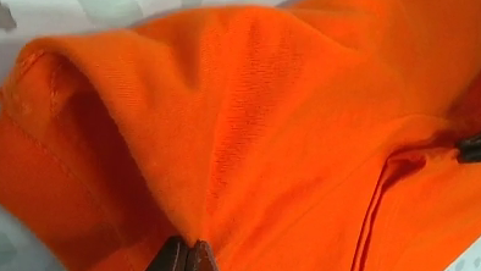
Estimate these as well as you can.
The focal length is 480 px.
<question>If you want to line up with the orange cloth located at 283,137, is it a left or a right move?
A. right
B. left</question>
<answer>A. right</answer>
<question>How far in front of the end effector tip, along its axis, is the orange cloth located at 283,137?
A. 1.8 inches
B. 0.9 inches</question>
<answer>A. 1.8 inches</answer>
